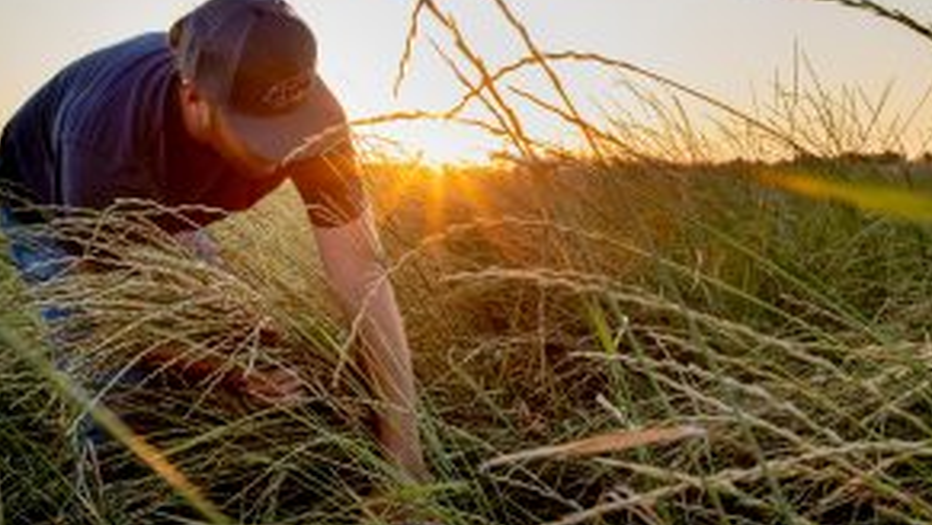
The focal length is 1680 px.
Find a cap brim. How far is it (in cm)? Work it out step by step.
Position in the image: (293, 126)
Endpoints: (241, 139), (344, 116)
Size in pixels = sqrt((344 - 241)^2 + (139 - 116)^2) = 106 px
Real size: about 13.8 cm
Distance = focal length * real size / size in pixels = 1680 * 13.8 / 106 = 218.7 cm
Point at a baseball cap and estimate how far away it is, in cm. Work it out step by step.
Position in the image: (257, 75)
Endpoints: (203, 4), (325, 148)
Size in pixels = sqrt((325 - 203)^2 + (148 - 4)^2) = 189 px
Real size: about 24.6 cm
Distance = focal length * real size / size in pixels = 1680 * 24.6 / 189 = 218.7 cm
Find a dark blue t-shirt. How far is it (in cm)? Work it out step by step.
Position in the image: (142, 148)
Endpoints: (4, 126), (363, 193)
Size in pixels = sqrt((363 - 4)^2 + (193 - 126)^2) = 365 px
Real size: about 49.5 cm
Distance = focal length * real size / size in pixels = 1680 * 49.5 / 365 = 227.8 cm
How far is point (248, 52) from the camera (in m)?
2.17
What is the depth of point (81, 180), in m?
2.13
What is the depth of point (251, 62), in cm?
216.9
